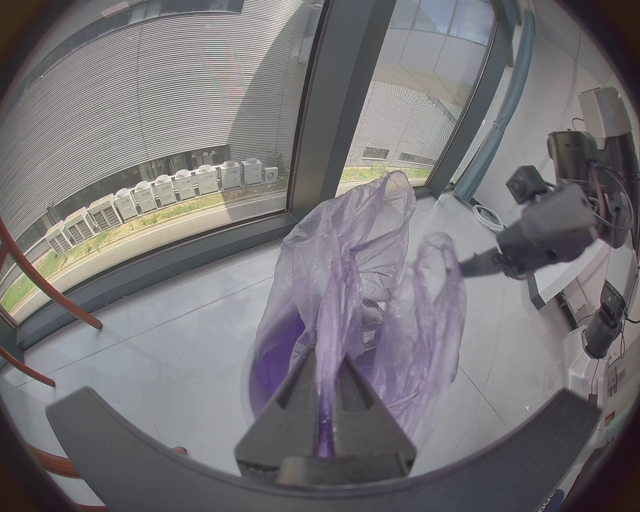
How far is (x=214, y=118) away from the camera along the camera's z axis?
1.016 feet

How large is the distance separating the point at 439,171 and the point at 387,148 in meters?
0.93

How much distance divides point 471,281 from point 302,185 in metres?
0.96

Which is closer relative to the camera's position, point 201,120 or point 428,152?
point 201,120

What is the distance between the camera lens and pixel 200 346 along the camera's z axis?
0.34m

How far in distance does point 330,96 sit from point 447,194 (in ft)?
6.67

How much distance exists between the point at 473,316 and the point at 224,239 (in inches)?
40.65

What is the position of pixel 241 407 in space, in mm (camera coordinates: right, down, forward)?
(-172, 331, 282)

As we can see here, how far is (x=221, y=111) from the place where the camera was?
0.31 meters

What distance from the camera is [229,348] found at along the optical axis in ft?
1.19

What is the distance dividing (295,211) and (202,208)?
0.32 metres

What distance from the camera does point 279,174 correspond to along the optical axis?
1.775 ft

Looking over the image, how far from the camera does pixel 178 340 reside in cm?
33.4

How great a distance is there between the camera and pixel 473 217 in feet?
4.85

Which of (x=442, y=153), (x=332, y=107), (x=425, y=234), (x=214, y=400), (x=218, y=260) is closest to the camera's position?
(x=214, y=400)

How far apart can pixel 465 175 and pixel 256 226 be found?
233.5 centimetres

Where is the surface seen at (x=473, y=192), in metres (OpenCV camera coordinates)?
(1.861, -0.764, 1.613)

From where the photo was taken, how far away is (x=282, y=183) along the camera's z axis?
1.879ft

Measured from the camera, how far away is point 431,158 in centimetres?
113.3

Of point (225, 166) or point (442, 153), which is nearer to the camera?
point (225, 166)

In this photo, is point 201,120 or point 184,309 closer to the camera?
point 201,120

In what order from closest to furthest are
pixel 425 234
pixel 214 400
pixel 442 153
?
1. pixel 214 400
2. pixel 425 234
3. pixel 442 153

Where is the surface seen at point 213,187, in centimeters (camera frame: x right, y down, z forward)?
(-31.1, -19.9, 44.1)
